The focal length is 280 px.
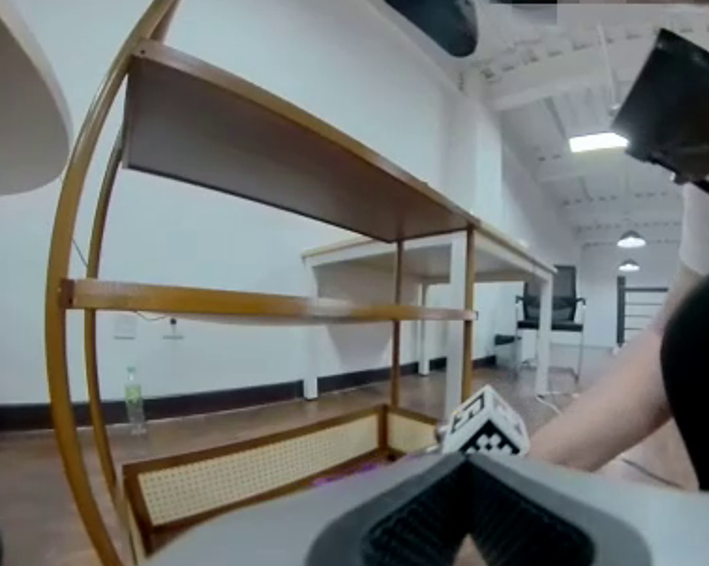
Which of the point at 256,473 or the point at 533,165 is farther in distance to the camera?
the point at 533,165

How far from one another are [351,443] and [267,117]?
704 mm

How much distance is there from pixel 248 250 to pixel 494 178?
2.222m

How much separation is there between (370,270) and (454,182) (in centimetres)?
126.8

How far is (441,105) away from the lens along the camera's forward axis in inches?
91.16

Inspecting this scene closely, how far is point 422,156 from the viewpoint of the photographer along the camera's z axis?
212.3 centimetres

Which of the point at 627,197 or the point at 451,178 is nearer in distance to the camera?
the point at 451,178

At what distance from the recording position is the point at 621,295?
9.055ft

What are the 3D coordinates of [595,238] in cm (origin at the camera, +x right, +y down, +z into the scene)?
(447.0, -100.4, 412.0)

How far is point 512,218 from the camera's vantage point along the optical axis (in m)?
3.138

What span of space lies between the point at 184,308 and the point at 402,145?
2.076 meters

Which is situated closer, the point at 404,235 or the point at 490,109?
the point at 404,235

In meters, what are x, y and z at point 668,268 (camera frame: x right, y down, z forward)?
(5.358, -0.457, 3.017)

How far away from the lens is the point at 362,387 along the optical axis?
164.0 cm

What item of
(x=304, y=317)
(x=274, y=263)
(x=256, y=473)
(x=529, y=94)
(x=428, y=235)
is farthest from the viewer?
(x=529, y=94)

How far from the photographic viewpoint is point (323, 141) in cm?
32.2

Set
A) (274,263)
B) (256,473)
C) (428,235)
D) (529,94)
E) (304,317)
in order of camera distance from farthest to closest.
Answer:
(529,94) > (274,263) > (428,235) > (256,473) > (304,317)

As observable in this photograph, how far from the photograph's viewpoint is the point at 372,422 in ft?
2.378

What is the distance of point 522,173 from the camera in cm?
345.3

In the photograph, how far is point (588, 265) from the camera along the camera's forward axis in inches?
163.95

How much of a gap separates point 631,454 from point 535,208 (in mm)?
4147

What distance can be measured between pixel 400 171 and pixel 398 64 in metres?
2.202

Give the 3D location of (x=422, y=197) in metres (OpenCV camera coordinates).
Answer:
(0.106, -0.141, 0.448)
